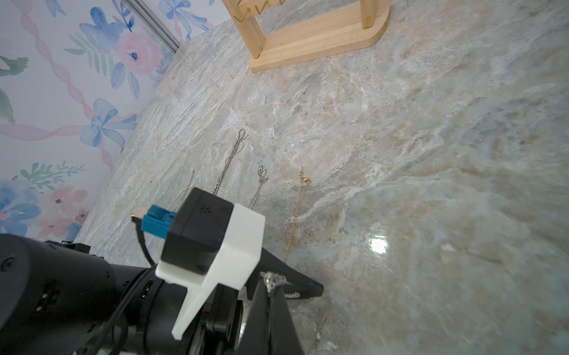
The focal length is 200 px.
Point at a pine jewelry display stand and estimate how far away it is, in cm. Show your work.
Position in the image: (348, 28)
Edges: (241, 36), (381, 36)
Span in the image = 381 − 241 = 140 px
Real span ≈ 23.7 cm
Distance = focal length × real span / span in the image = 200 × 23.7 / 140 = 33.9 cm
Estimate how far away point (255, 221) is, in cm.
11.2
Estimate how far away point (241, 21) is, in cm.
35.3
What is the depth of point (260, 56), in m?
0.401
